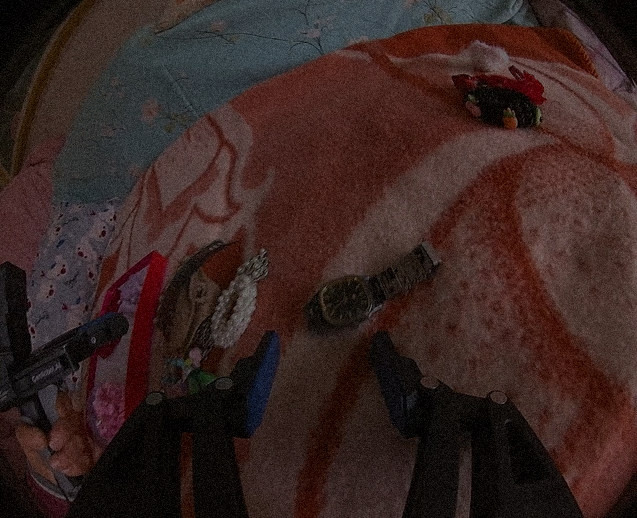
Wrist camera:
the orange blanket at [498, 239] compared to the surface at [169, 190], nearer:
The orange blanket at [498, 239].
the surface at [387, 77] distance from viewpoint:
9.5 in.
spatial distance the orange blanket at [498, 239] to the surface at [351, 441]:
4.9 in.
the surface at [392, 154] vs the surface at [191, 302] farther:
The surface at [191, 302].
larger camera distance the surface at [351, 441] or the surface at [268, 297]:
The surface at [268, 297].
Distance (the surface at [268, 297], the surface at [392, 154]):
5.8 in.
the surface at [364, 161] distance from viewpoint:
7.5 in.
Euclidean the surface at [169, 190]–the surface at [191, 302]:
12.8 in.
